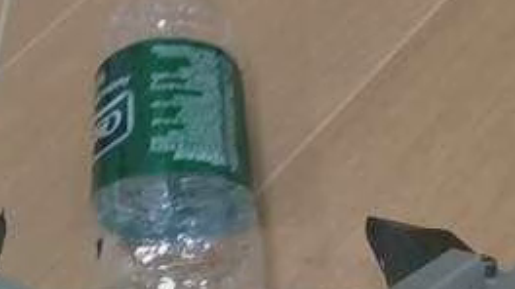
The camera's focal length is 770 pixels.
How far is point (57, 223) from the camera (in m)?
0.322
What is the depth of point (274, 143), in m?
0.320
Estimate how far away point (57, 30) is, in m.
0.388
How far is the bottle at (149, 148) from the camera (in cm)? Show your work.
Actual size ~ 5.5 cm
Opposite edges: (94, 154), (245, 138)
Size in the image = sqrt((245 - 94)**2 + (154 - 138)**2) = 152 px
Depth = focal length * actual size / size in the image = 770 * 5.5 / 152 = 27.9 cm
